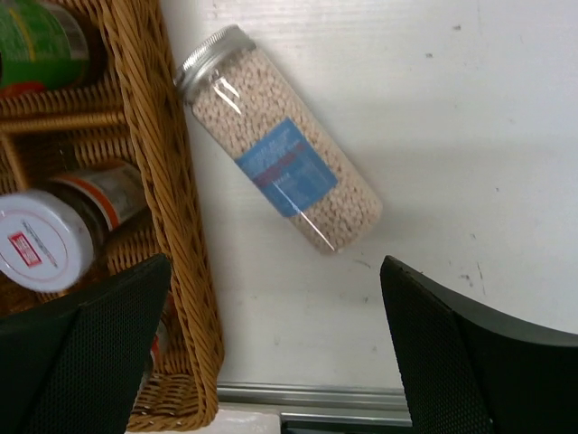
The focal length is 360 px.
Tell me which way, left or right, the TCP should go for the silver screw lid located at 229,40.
left
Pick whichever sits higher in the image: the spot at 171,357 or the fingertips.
the fingertips
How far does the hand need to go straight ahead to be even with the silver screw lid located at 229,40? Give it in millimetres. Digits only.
123
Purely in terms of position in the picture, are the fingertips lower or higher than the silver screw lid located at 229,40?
lower
